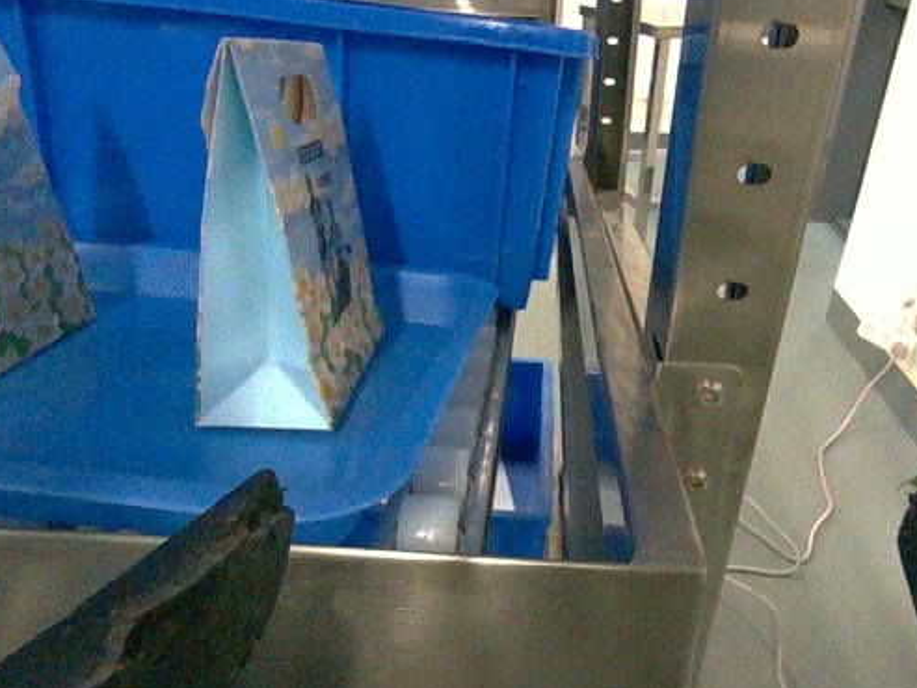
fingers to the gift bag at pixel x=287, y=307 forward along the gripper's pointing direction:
7.2 in.
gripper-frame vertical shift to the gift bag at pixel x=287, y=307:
Down 2.9 in.
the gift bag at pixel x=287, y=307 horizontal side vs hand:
Left.
